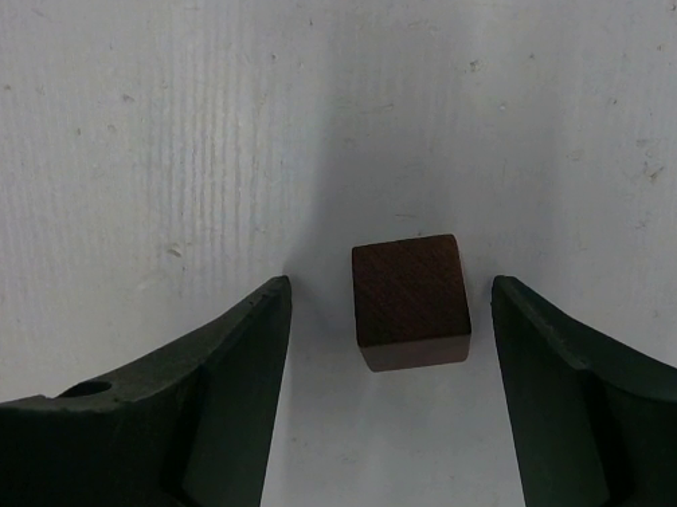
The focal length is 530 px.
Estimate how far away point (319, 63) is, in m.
0.137
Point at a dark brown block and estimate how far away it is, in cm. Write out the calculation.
Location: (413, 301)
Edge pixels: (355, 310), (466, 296)
Span in pixels = sqrt((466 - 355)^2 + (310 - 296)^2) = 112 px
Actual span ≈ 2.9 cm
Distance from the camera = focal length * actual span / span in pixels = 530 * 2.9 / 112 = 13.7 cm
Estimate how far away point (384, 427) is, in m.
0.165
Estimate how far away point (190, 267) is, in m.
0.151
